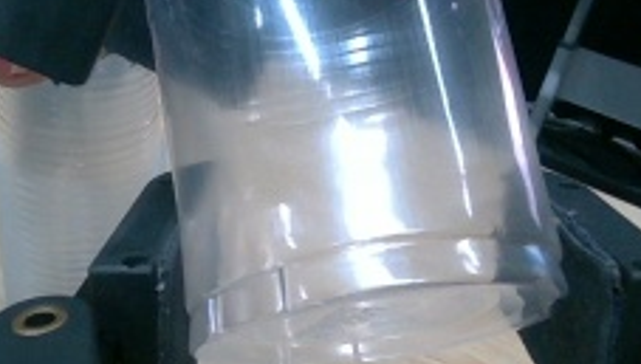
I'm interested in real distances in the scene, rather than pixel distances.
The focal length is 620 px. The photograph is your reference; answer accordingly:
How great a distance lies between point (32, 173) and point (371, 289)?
197 millimetres

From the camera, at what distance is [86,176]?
22.7 centimetres

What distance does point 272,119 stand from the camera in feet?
0.230

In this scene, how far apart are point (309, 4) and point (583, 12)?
1.688m

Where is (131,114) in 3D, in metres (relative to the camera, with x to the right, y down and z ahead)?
(-0.071, -0.026, 0.229)

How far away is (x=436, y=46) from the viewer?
71 millimetres

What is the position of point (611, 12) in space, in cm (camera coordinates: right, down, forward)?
(75.7, -44.2, 162.4)

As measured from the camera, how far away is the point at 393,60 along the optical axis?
0.229 feet

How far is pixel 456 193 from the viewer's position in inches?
2.63

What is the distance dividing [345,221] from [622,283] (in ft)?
0.109

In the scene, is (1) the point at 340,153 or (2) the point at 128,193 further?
(2) the point at 128,193

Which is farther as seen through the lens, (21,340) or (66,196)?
(66,196)

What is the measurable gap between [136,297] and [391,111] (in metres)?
0.035

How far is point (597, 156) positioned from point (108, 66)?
198.6cm

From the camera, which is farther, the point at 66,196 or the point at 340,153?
the point at 66,196

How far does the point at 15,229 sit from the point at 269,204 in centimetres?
20.5

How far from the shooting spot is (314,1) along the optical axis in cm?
7.1

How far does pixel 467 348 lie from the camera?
0.321 metres

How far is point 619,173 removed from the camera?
1897 millimetres

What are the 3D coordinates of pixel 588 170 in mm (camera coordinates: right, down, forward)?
(804, -34, 1870)

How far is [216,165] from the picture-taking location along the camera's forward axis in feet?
0.237
